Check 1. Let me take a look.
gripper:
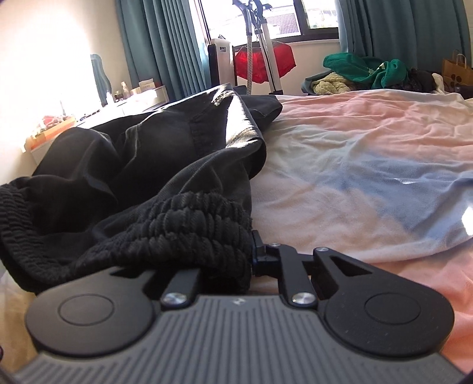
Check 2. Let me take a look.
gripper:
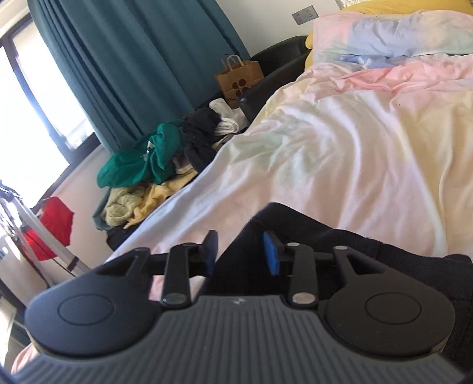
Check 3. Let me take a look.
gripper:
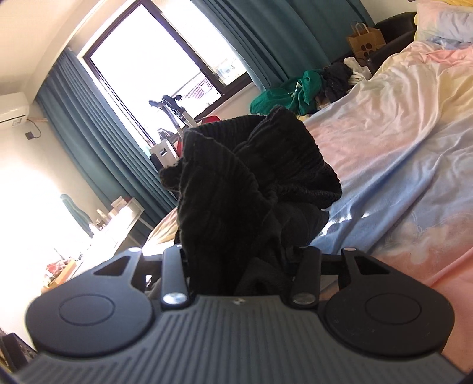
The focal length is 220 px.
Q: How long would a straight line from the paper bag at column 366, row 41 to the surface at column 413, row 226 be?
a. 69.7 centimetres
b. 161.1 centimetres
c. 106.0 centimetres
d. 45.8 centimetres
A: b.
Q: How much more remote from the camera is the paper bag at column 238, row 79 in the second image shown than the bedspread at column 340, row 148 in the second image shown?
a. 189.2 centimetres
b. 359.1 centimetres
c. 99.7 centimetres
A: c.
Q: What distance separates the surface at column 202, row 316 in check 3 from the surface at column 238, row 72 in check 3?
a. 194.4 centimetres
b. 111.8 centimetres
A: a.
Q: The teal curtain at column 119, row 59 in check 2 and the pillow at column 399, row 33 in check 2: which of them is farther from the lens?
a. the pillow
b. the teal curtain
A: b.
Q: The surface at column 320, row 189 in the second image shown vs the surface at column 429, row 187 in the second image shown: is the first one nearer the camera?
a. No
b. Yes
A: a.
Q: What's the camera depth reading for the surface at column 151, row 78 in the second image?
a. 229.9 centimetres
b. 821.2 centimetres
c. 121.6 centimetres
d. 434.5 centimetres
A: c.
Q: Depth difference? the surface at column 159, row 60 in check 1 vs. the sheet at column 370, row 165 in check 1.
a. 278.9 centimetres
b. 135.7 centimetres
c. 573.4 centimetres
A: b.
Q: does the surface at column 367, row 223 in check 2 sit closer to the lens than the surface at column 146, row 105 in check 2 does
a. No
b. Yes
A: b.
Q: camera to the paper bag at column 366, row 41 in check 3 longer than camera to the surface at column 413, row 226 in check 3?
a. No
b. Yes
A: b.
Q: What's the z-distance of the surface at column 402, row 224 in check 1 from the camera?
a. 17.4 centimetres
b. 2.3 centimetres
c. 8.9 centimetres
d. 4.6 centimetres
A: a.
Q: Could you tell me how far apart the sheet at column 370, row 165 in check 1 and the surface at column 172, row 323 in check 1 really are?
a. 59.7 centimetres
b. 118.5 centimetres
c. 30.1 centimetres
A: c.
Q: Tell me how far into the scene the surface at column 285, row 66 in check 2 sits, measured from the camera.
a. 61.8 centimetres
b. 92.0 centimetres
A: b.
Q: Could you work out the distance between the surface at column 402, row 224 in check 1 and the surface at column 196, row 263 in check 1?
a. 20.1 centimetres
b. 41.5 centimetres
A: a.
